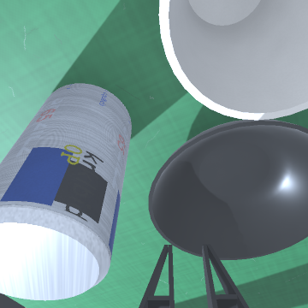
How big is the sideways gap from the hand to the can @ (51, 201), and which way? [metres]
Left: 0.054 metres

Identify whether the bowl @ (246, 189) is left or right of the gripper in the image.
Right

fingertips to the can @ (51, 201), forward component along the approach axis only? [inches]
0.2 inches

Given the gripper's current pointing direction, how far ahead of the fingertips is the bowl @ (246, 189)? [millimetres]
117 millimetres

